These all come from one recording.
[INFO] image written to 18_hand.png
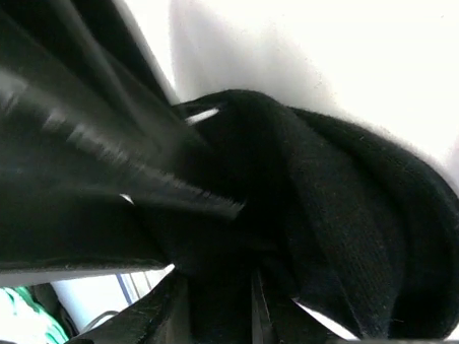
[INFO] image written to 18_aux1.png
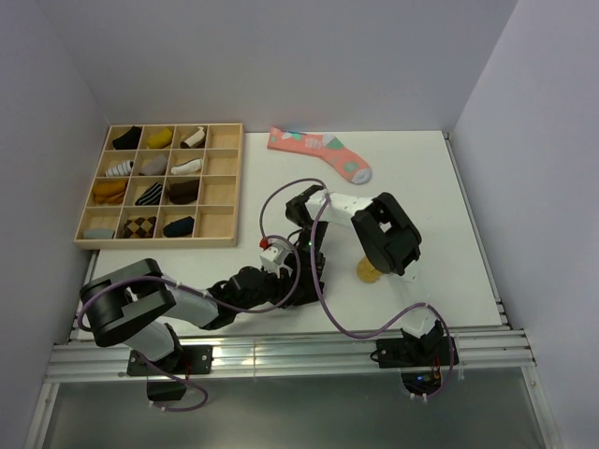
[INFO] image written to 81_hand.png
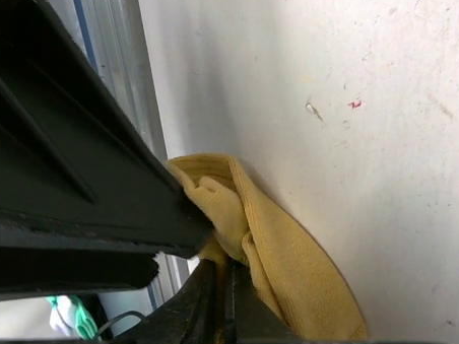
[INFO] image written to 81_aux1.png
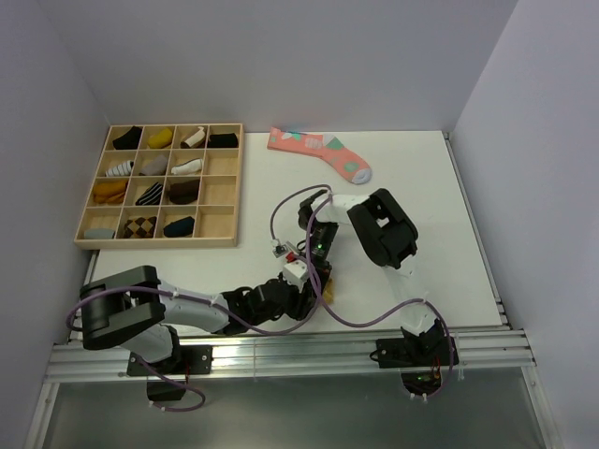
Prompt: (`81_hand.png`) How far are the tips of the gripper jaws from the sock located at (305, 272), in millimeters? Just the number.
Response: 40

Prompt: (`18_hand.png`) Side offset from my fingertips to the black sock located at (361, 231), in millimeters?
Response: right 36

